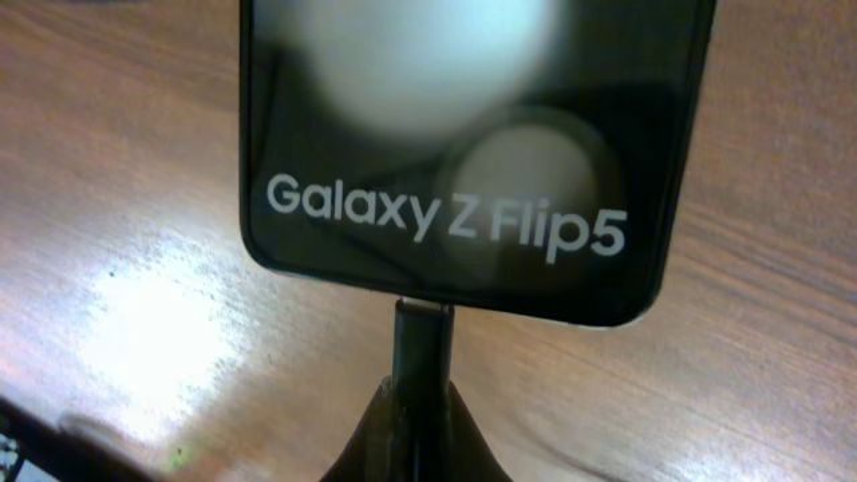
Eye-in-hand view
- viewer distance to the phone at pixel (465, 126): 0.065 m
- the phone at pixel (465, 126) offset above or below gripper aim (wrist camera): 0.060 m up
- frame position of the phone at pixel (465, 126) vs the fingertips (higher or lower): higher
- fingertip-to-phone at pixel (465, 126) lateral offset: 0.006 m to the right
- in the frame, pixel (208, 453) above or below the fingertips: below
